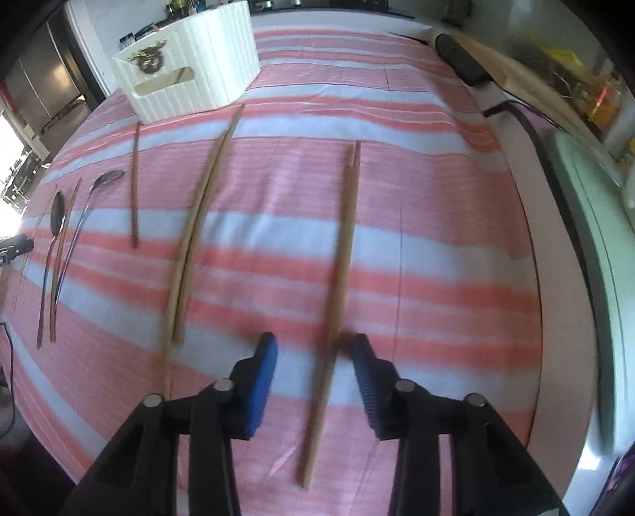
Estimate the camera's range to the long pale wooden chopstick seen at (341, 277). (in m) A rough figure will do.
0.14 meters
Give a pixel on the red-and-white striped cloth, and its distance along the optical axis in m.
(437, 237), 0.14 meters
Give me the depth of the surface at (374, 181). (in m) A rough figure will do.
0.16 meters
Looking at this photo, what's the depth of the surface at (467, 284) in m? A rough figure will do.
0.13 meters
